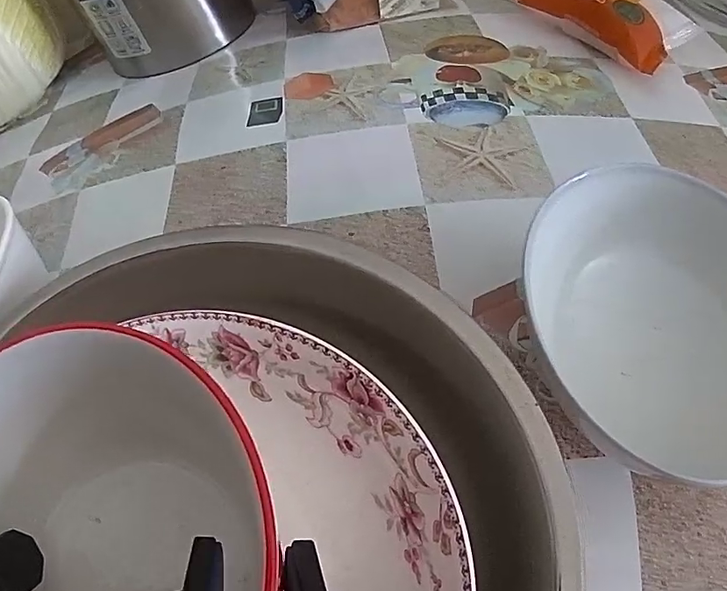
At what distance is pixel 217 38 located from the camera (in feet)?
1.211

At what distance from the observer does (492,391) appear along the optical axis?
0.140m

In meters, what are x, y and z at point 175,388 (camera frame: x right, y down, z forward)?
(-0.048, 0.024, 0.131)

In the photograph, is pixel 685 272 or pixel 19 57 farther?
pixel 19 57

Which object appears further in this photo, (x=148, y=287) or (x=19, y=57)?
(x=19, y=57)

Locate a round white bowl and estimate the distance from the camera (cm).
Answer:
(672,329), 18.7 cm

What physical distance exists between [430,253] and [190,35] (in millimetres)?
260

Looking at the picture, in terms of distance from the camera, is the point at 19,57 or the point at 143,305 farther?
the point at 19,57

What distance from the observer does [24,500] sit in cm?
13.6

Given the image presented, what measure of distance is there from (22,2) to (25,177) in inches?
6.02

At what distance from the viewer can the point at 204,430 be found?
0.464 ft

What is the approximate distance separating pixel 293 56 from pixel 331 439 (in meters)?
0.282

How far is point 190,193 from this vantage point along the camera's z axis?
284 mm

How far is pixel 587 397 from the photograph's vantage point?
184mm

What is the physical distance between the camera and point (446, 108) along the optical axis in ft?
0.961

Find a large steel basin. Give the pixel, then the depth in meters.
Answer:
(523, 408), 0.136 meters

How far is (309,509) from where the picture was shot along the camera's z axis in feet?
0.493

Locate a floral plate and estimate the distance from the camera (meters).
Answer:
[373,459], 0.148 meters

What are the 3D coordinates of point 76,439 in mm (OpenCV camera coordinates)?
(-88, 43, 145)

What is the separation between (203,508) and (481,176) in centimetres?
20.0

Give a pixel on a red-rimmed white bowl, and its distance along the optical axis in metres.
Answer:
(76, 479), 0.146 metres
